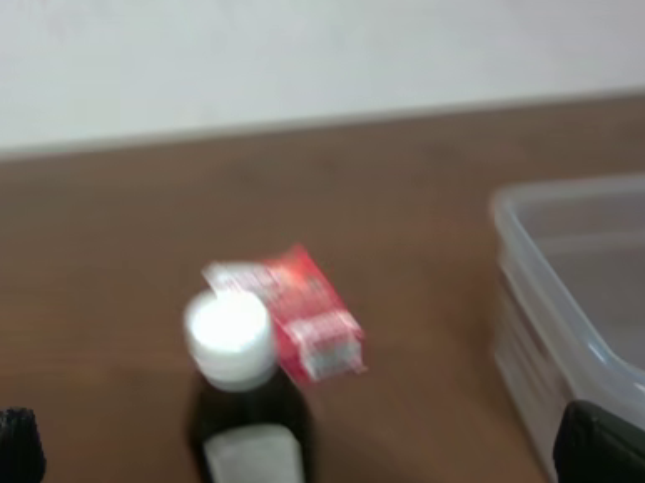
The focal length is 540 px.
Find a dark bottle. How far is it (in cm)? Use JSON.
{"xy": [249, 423], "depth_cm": 20.8}
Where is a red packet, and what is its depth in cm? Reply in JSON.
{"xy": [319, 331], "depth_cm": 29.6}
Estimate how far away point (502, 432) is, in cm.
27.2
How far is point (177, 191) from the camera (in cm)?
50.8
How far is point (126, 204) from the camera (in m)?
0.495
